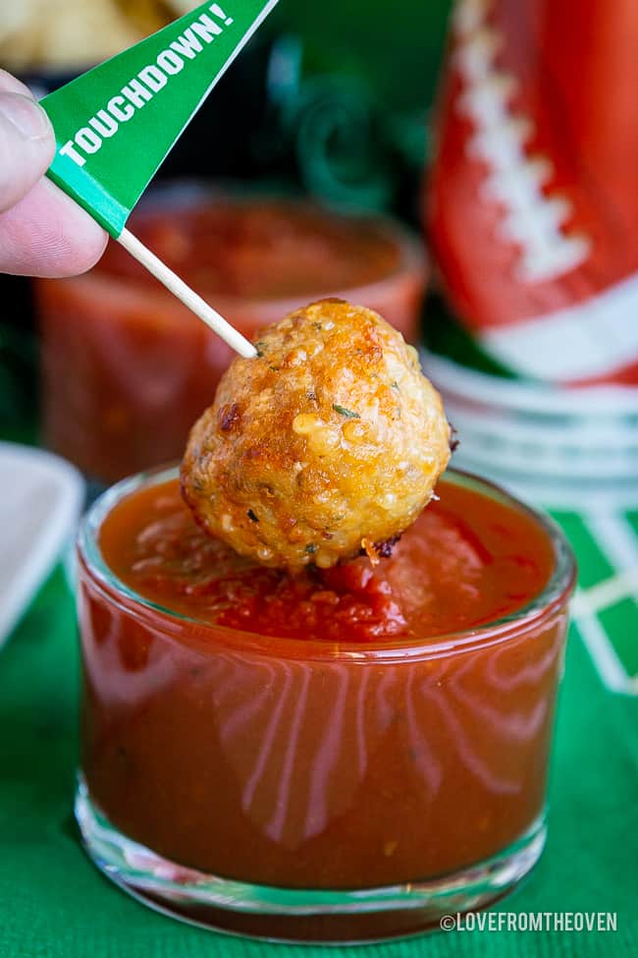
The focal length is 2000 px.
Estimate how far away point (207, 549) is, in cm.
28.1
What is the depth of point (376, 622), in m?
0.264
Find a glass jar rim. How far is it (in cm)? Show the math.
Location: (333, 649)
Endpoints: (85, 567), (564, 602)
Apparent size = √((564 − 85)² + (602 − 567)²) = 480 px
Actual size ≈ 6.4 cm
Distance = focal length × actual size ÷ apparent size = 2000 × 6.4 ÷ 480 = 26.7 cm
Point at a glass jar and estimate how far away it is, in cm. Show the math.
Location: (315, 758)
Endpoints: (83, 754), (547, 761)
Apparent size = √((547 − 83)² + (761 − 754)²) = 464 px
Actual size ≈ 6.2 cm
Distance = focal length × actual size ÷ apparent size = 2000 × 6.2 ÷ 464 = 26.7 cm
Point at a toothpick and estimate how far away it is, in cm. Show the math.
Location: (186, 295)
Endpoints: (120, 234), (253, 356)
Apparent size = √((253 − 120)² + (356 − 234)²) = 180 px
Actual size ≈ 2.3 cm
Distance = focal length × actual size ÷ apparent size = 2000 × 2.3 ÷ 180 = 25.6 cm
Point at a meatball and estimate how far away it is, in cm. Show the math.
Location: (317, 442)
Endpoints: (227, 540), (405, 344)
Apparent size = √((405 − 227)² + (540 − 344)²) = 265 px
Actual size ≈ 3.4 cm
Distance = focal length × actual size ÷ apparent size = 2000 × 3.4 ÷ 265 = 25.7 cm
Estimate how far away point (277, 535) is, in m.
0.259
